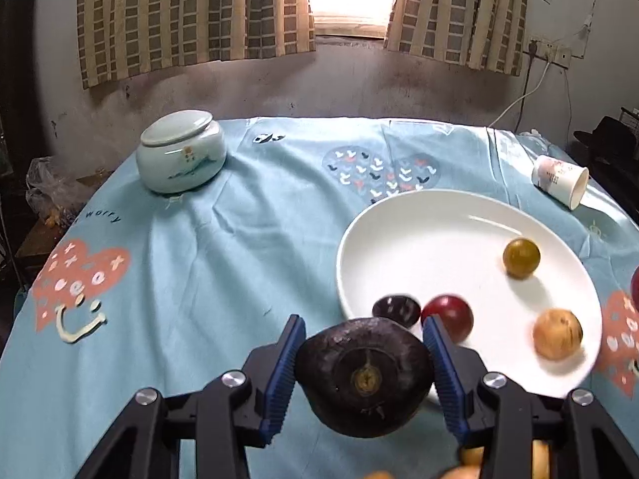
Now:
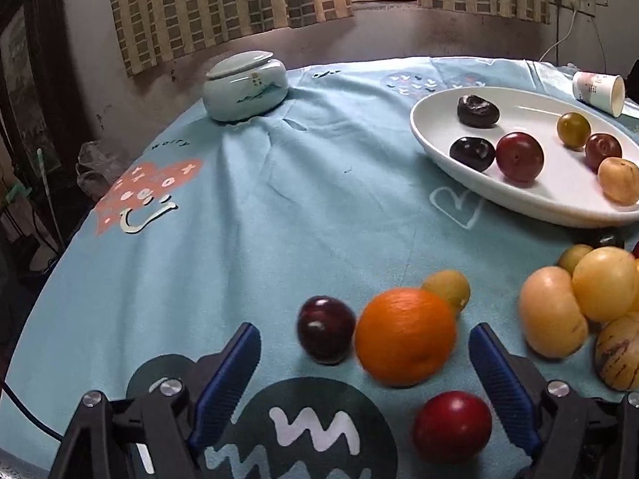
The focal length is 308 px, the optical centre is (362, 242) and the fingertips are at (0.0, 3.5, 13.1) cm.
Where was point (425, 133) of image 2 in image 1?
[349, 279]
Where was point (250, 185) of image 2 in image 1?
[173, 313]
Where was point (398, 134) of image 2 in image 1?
[327, 253]
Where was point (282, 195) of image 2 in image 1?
[203, 333]
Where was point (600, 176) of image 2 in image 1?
[536, 329]
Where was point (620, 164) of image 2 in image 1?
[559, 321]
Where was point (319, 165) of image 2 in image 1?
[241, 296]
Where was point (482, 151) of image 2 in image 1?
[406, 313]
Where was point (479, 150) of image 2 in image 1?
[403, 311]
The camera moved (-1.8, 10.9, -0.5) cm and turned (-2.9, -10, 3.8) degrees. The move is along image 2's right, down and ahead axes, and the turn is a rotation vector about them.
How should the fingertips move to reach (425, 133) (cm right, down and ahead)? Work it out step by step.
Match in image 1: (349, 279)
Lens distortion: small
With the camera's turn undone = (349, 279) rotated by (2.9, 10, -3.8) degrees = (405, 262)
Disparity in y = 262 - 133 = 129 px
Pixels from centre = 262 - 242 = 20 px
Depth = (focal length * move down - pixels from centre * move ahead) / disparity = (308 * 10.9 - 20 * (-0.5)) / 129 = (3357.2 - (-10)) / 129 = 3367.2 / 129 = 26.1 cm
Right of the camera: about 5.7 cm
Down from the camera: about -9.8 cm
From the fingertips = (right, down, depth) - fingertips = (5.7, -9.8, 26.1) - (0.0, 3.5, 13.1) = (5.7, -13.3, 13.0) cm
Between the fingers? no
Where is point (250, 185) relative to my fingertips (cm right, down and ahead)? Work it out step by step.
Match in image 1: (173, 313)
Lens distortion: too large to triangulate
Depth: about 25.7 cm
Right of the camera: about -10.0 cm
Down from the camera: about -5.0 cm
From the fingertips = (right, down, depth) - fingertips = (-10.0, -5.0, 25.7) - (0.0, 3.5, 13.1) = (-10.0, -8.5, 12.6) cm
Between the fingers? no
